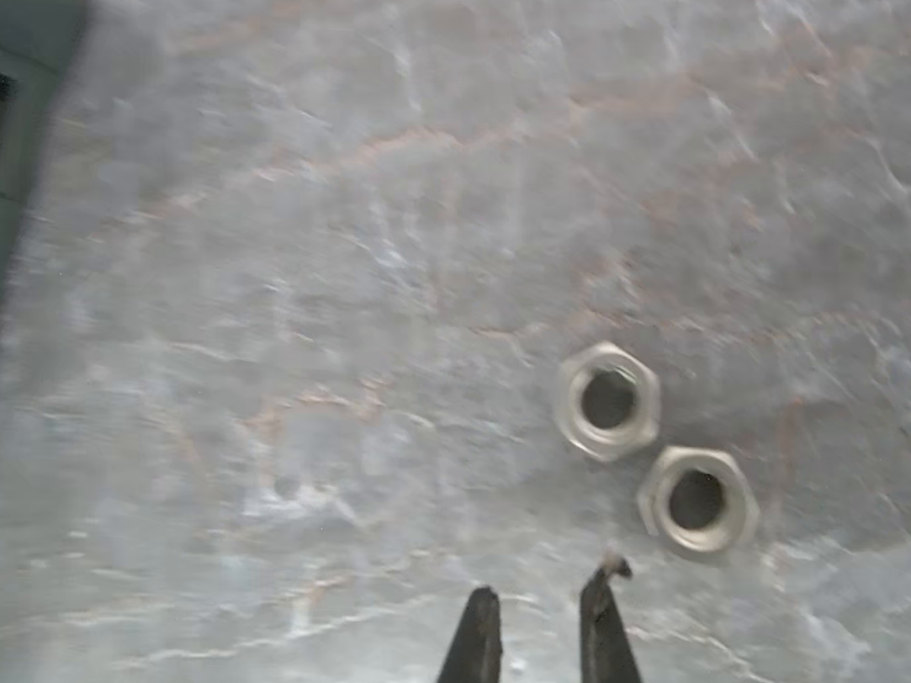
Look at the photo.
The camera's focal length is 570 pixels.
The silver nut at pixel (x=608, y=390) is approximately 0.028 m in width.
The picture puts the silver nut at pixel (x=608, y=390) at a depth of 0.149 m.
